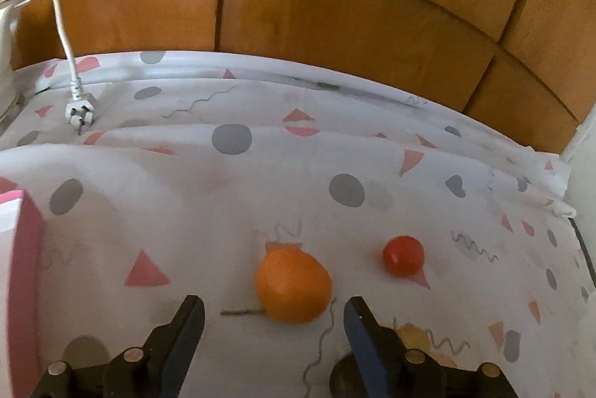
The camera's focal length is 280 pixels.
Edge to edge, the orange near (294, 287) spans 4 cm.
The depth at the patterned cloth near (209, 159) is 20 cm.
Measured in 3D, the distance from the tomato near (404, 255) to the orange near (294, 287) is 9 cm.
